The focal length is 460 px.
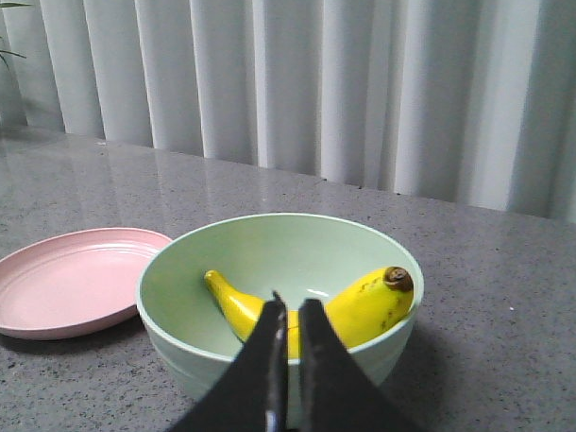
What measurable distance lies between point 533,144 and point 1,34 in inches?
48.19

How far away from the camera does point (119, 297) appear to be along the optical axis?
18.21 inches

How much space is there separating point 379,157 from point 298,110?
160 millimetres

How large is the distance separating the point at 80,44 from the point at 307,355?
3.671 feet

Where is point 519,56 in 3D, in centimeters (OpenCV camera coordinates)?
(29.1, -20.0, 58.2)

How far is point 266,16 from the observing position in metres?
0.736

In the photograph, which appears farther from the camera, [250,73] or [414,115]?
[250,73]

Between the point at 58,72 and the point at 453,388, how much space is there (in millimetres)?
1101

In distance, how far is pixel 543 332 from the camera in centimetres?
40.8

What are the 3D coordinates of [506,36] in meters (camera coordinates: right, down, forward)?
(0.278, -0.228, 0.589)

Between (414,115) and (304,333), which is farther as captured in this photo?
(414,115)

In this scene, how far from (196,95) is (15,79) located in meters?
0.614

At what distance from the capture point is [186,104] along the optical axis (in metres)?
0.926

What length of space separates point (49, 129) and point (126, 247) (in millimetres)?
838

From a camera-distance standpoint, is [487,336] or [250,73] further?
[250,73]

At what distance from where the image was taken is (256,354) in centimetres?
8.7

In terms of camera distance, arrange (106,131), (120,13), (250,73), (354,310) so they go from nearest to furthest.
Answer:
(354,310), (250,73), (120,13), (106,131)

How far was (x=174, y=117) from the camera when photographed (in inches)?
37.44

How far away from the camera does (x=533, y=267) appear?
1.667ft

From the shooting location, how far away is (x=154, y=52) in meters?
0.906

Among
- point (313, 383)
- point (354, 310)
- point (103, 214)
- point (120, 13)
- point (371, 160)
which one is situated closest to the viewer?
point (313, 383)

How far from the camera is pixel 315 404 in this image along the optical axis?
7.1 centimetres

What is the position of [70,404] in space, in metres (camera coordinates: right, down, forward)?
(-0.159, 0.137, 0.342)
